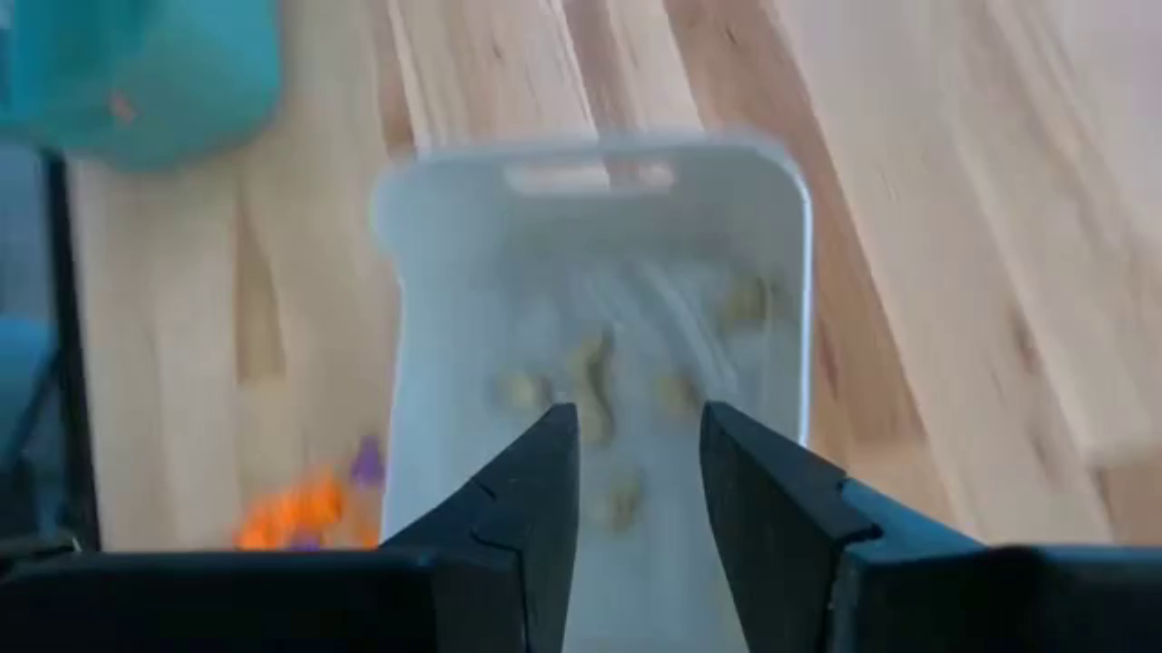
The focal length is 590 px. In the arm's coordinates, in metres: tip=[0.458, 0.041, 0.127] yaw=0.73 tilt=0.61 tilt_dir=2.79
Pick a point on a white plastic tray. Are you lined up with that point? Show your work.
White plastic tray: pixel (547, 254)
Going straight down, the gripper lands at: (722, 429)
Offset right in the picture ≈ -0.074 m
Offset up in the picture ≈ 0.077 m
Picture right, in the arm's axes = (cos(yaw), sin(yaw)) = (cos(0.73), sin(0.73)) = (0.745, 0.667)
Picture up, in the arm's axes = (-sin(yaw), cos(yaw)) = (-0.667, 0.745)
Move = offset right * picture right + offset up * picture up = -0.074 * (0.745, 0.667) + 0.077 * (-0.667, 0.745) = (-0.106, 0.008) m
Goal = tip + move = (0.458, 0.041) + (-0.106, 0.008) = (0.352, 0.049) m
Length of the move = sqrt((-0.106)^2 + 0.008^2) = 0.106 m
Lined up (within 0.02 m)? 0.106 >= 0.02, so no
